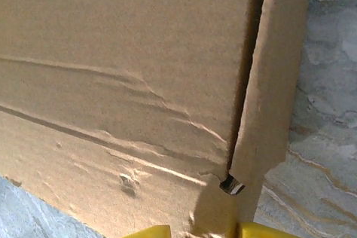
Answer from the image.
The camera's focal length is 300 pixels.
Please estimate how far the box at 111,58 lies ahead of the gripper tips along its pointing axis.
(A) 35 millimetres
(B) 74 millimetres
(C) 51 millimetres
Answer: A
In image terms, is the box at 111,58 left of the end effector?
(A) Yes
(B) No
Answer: A
